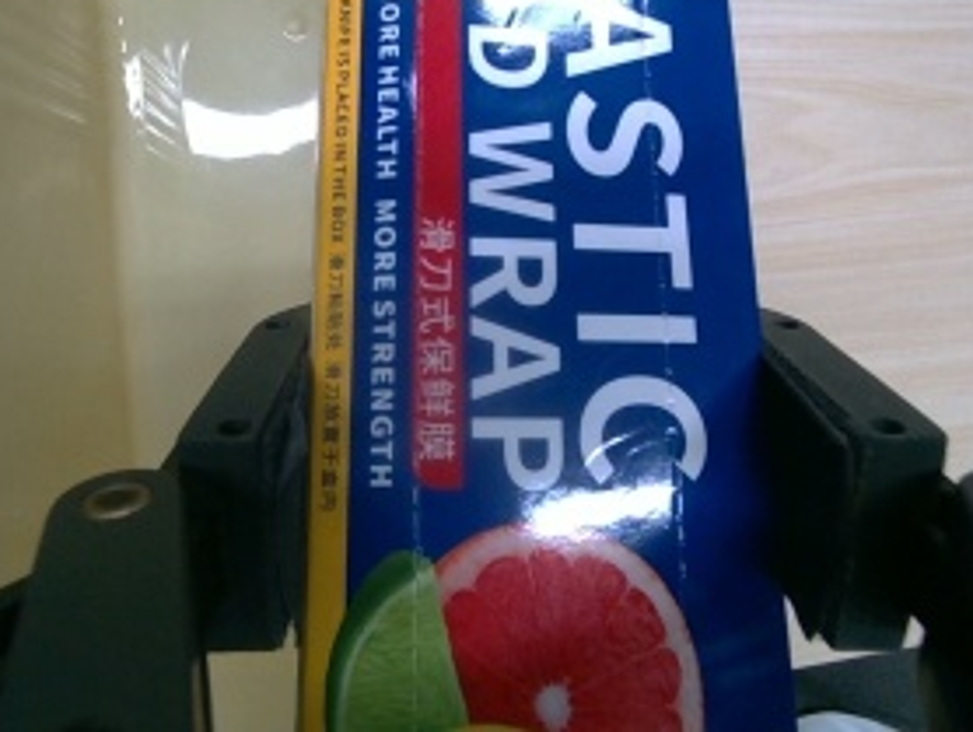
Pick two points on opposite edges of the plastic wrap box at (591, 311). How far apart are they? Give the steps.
True span ≈ 4.6 cm
Edges: (355, 311), (757, 311)
Apparent span = 757 - 355 = 402 px
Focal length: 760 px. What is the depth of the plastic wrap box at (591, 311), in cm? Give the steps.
Depth = focal length * true span / apparent span = 760 * 4.6 / 402 = 8.7 cm
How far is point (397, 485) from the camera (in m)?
0.08
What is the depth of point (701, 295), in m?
0.09
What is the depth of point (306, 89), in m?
0.28
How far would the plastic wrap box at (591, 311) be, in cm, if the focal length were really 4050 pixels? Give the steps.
Depth = focal length * true span / apparent span = 4050 * 4.6 / 402 = 46.3 cm
